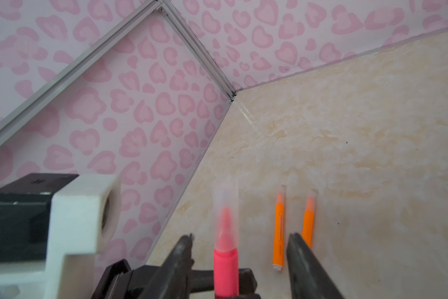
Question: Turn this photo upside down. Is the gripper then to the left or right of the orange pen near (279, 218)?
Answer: Right

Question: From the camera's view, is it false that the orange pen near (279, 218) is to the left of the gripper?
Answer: Yes

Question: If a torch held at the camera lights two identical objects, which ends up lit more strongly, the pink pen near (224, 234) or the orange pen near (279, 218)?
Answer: The pink pen

